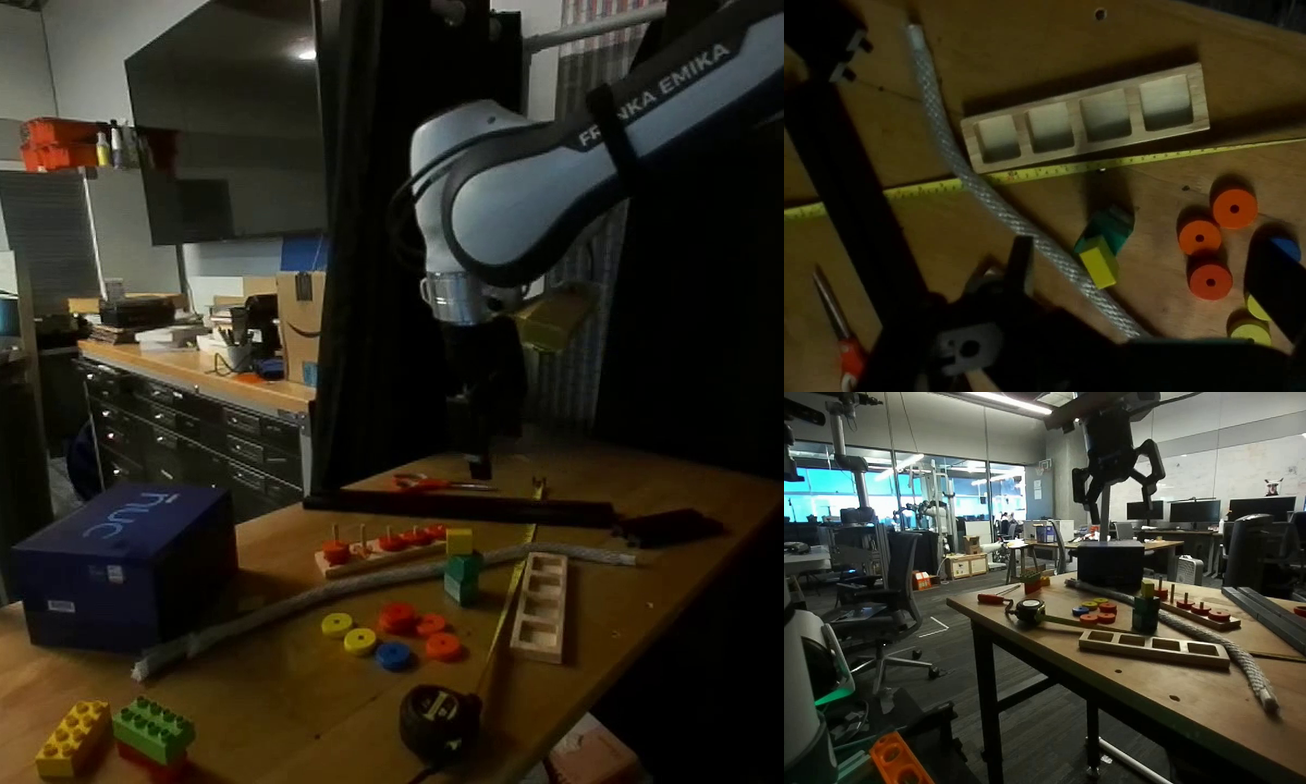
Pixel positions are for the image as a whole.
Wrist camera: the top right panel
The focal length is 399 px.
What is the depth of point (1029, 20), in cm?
34.4
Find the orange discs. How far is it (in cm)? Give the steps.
Pixel: (1221, 219)
Edge pixels: (1211, 208), (1257, 208)
Apparent size = 1257 − 1211 = 46 px
Physical size ≈ 3.7 cm
Distance from the camera = focal length × physical size ÷ apparent size = 399 × 3.7 ÷ 46 = 32.1 cm
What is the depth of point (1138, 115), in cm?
33.5
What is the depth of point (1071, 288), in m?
0.402
